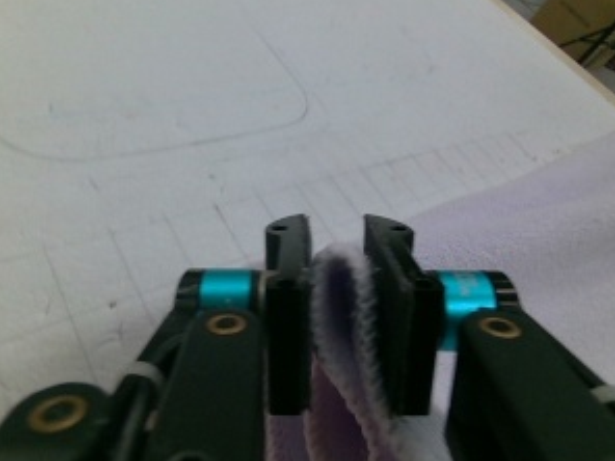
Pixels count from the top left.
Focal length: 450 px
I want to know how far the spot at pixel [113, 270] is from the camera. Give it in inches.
around 5.4 in

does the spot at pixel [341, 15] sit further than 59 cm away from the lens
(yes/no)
no

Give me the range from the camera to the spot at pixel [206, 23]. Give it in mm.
around 241 mm

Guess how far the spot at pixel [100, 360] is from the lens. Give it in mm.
around 121 mm

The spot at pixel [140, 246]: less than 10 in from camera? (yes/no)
yes

